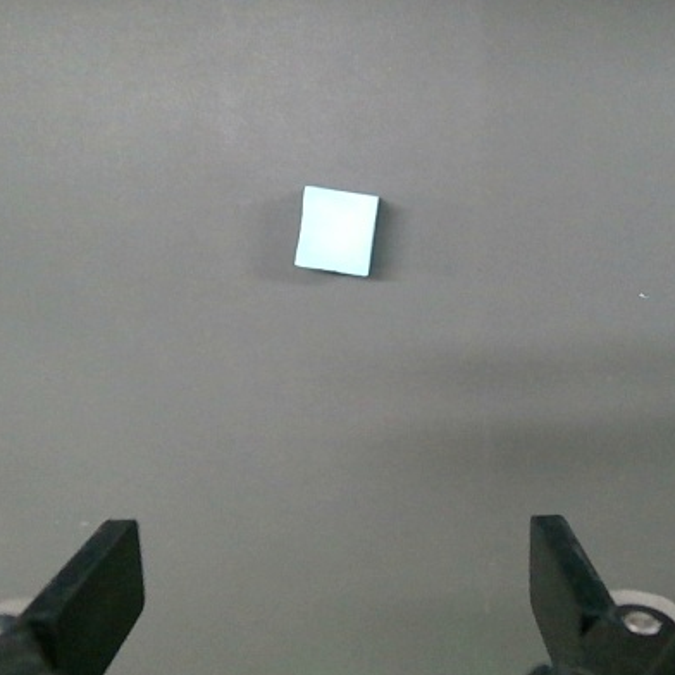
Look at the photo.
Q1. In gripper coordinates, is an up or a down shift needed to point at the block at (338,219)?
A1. Up

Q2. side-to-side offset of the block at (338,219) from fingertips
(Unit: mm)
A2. 24 millimetres left

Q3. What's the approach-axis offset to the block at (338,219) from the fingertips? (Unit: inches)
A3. Approx. 14.7 inches

